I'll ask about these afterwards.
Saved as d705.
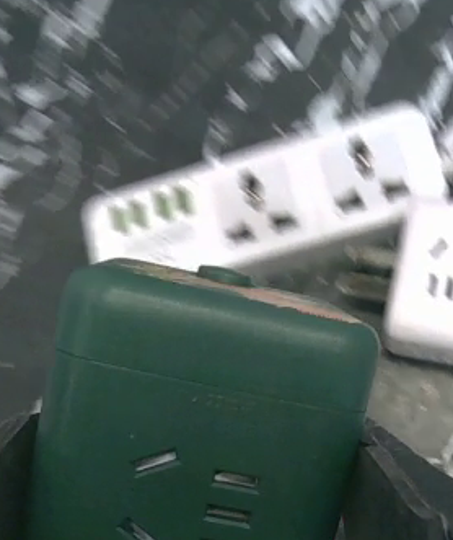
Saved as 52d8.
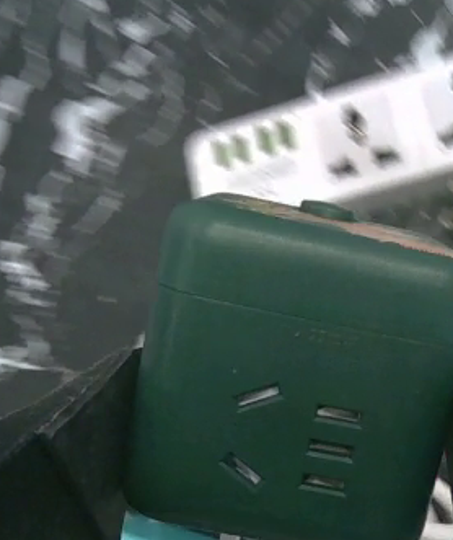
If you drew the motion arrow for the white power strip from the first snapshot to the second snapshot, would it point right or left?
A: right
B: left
A
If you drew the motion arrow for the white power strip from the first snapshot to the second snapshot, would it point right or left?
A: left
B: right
B
